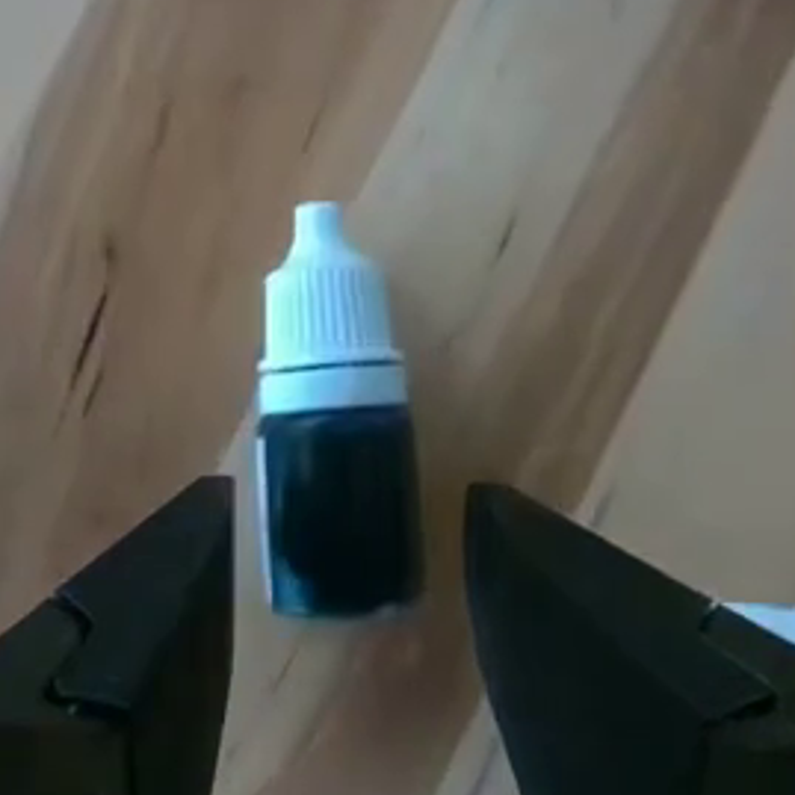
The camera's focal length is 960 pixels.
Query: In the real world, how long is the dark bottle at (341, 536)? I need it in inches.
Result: It comes to about 2.0in.
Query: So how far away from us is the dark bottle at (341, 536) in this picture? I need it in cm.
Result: It's about 11.3cm away.
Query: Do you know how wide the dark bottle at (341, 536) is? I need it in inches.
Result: Close to 0.7in.
